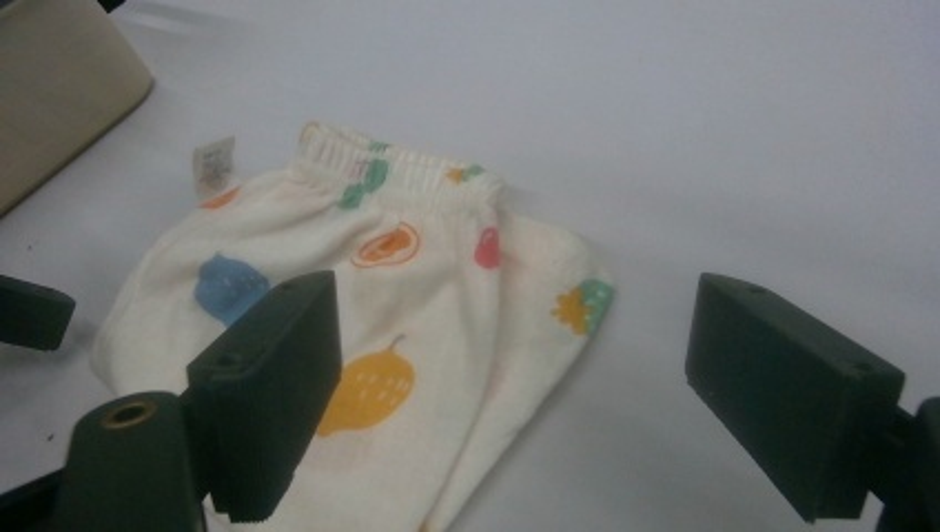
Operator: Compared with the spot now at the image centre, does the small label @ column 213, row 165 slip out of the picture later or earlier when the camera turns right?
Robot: earlier
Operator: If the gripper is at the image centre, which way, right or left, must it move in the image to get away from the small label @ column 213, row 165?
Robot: right
